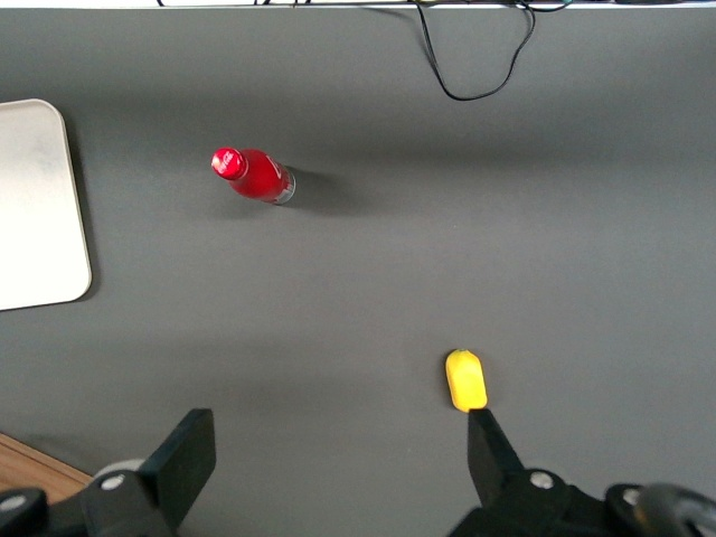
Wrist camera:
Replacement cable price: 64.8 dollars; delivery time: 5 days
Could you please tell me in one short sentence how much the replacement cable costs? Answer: The replacement cable costs 64.8 dollars.
Which is closer: point [324, 151], the small red bottle @ [252, 176]? Answer: I'd say the small red bottle @ [252, 176].
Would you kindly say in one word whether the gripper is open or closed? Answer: Open
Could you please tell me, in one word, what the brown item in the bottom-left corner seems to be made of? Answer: Wood
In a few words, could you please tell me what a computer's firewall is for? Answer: Blocking unwanted network traffic
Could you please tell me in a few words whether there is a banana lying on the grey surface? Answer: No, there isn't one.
